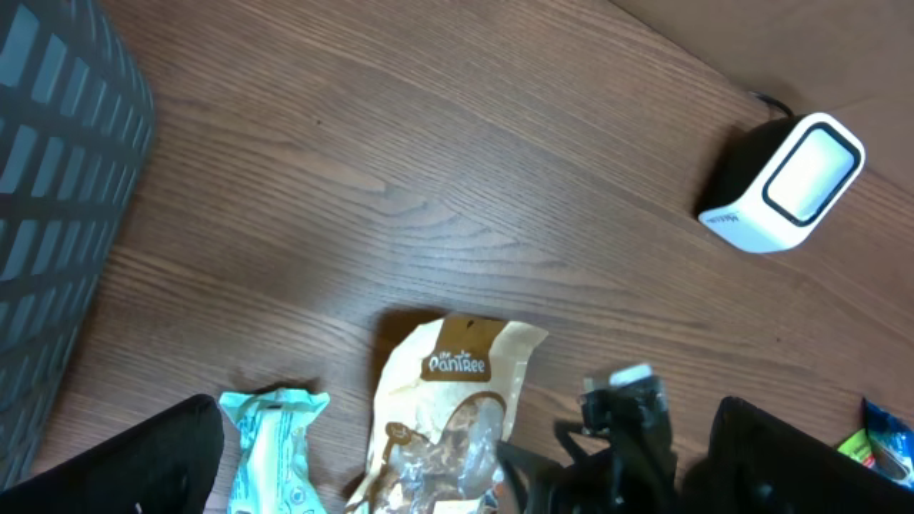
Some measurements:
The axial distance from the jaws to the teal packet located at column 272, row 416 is 18.4 cm.
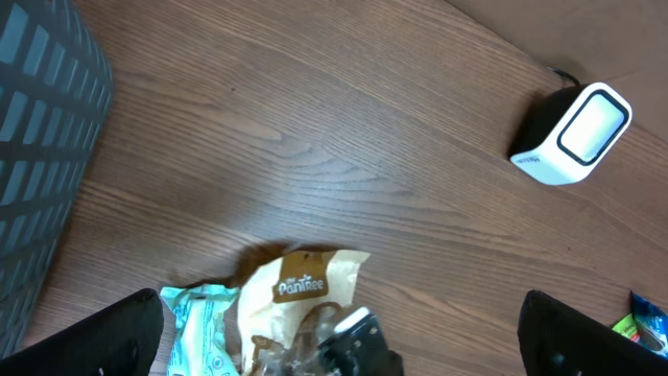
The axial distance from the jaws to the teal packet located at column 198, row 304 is 18.4 cm.
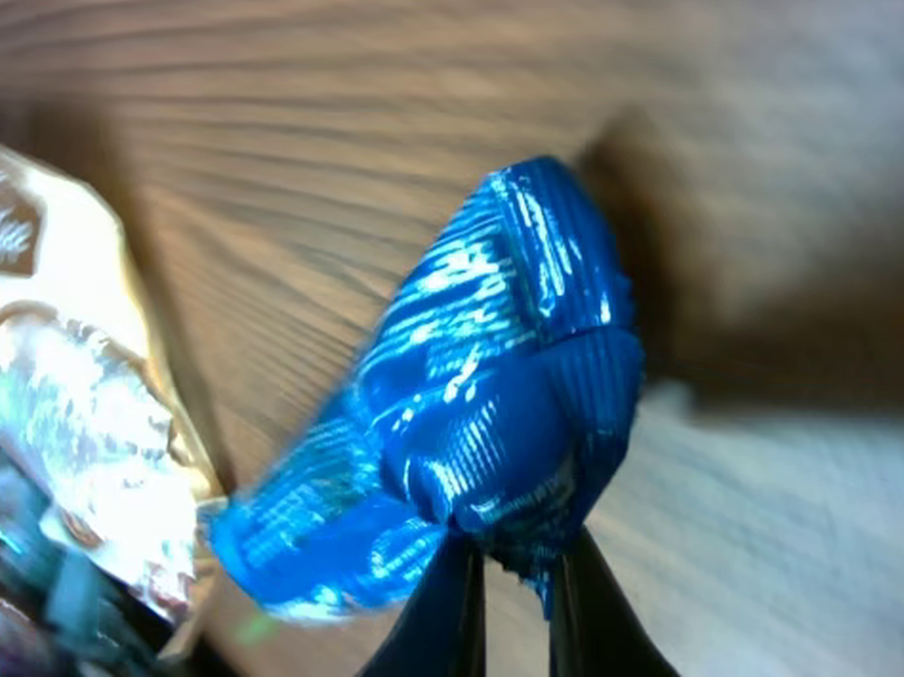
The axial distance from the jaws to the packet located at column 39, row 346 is 13.4 cm.
